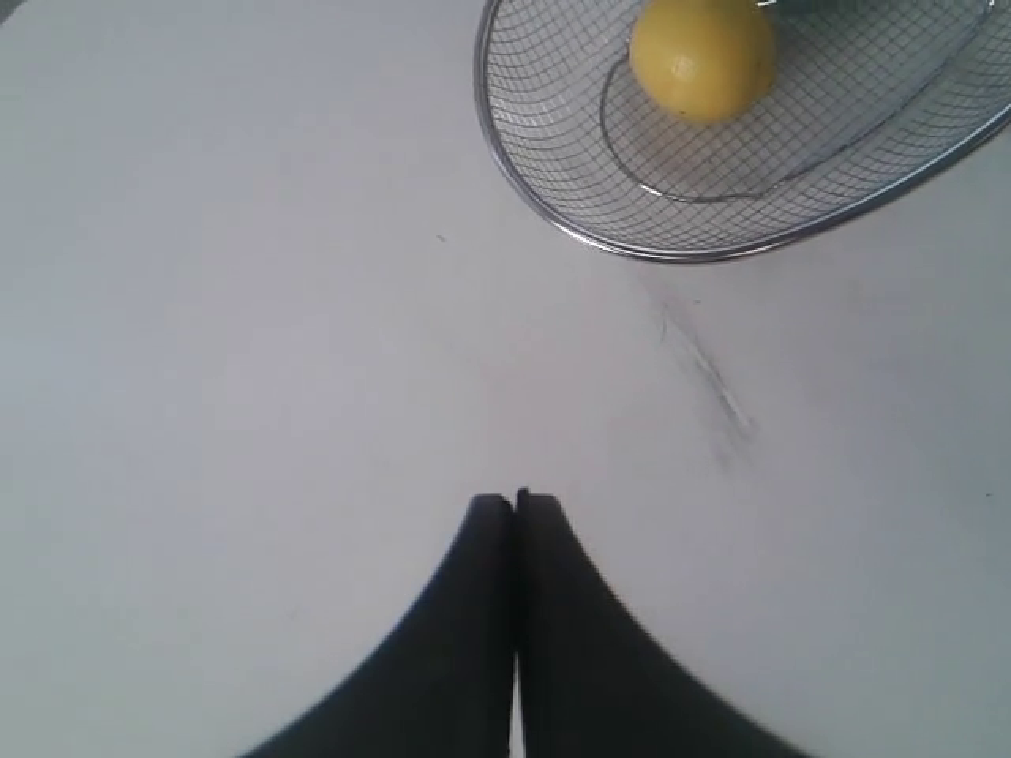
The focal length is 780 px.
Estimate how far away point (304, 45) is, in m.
0.468
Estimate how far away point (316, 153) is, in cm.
44.9
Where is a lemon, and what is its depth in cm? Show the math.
Pixel: (703, 57)
Endpoints: (629, 62), (774, 62)
Apparent span = 774 - 629 = 145 px
Physical span ≈ 6.4 cm
Depth = focal length · physical span / apparent span = 780 · 6.4 / 145 = 34.4 cm
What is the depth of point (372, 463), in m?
0.397
